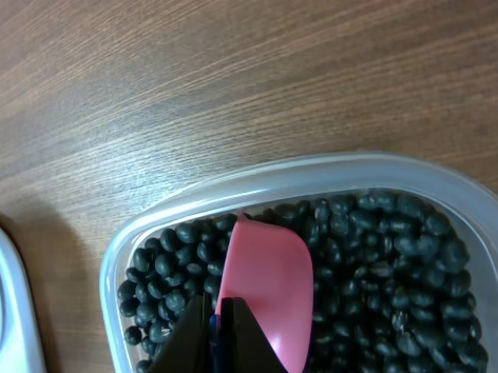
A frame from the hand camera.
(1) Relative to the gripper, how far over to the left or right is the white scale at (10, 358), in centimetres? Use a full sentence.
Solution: In the left-right direction, the white scale at (10, 358) is displaced from the claw by 18.4 centimetres left.
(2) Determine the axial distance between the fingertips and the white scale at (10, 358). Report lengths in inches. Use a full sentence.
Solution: Measured along the approach axis, the fingertips are short of the white scale at (10, 358) by 5.3 inches.
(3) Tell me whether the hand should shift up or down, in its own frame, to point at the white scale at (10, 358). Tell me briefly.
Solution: It's down in the gripper's frame.
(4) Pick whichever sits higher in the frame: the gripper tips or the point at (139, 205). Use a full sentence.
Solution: The point at (139, 205) is higher in the frame.
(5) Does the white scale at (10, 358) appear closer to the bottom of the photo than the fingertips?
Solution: Yes.
